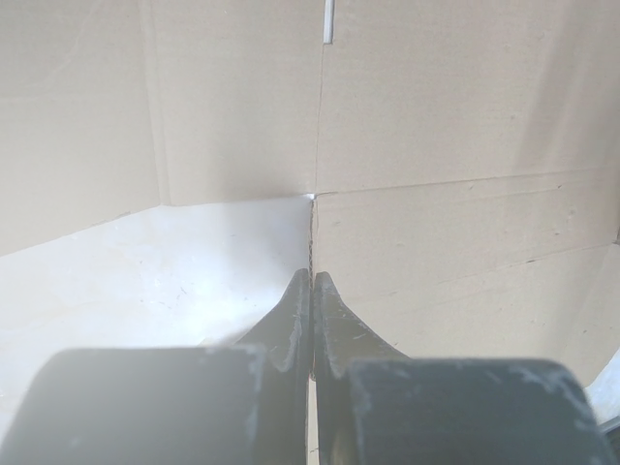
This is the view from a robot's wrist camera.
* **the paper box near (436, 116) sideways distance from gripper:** right 2.2 inches
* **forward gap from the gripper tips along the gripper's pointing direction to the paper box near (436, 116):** 3.0 inches
